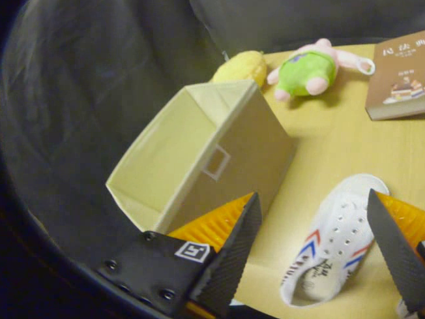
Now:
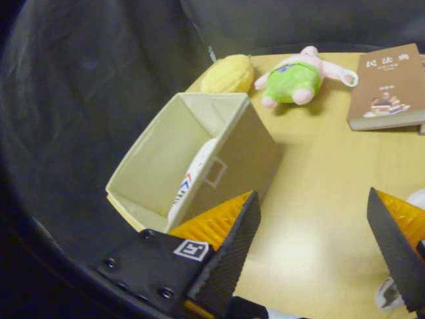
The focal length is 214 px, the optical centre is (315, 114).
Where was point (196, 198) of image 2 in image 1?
[193, 190]
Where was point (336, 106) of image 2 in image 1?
[353, 96]
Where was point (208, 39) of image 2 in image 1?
[220, 40]
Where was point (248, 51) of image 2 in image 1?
[260, 48]
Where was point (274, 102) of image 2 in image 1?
[287, 94]
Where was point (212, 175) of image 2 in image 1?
[212, 166]
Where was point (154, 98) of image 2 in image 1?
[167, 100]
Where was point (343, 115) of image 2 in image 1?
[361, 104]
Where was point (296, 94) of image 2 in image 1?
[309, 83]
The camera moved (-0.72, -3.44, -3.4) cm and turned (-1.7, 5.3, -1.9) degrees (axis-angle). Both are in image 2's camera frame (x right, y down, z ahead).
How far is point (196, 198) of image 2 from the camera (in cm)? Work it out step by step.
Same point in image 1: (193, 190)
Lens distortion: too large to triangulate
Depth by eye ≈ 21.3 cm
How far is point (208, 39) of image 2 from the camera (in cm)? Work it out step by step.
Same point in image 1: (220, 40)
Lens distortion: too large to triangulate
Depth by eye ≈ 86.5 cm
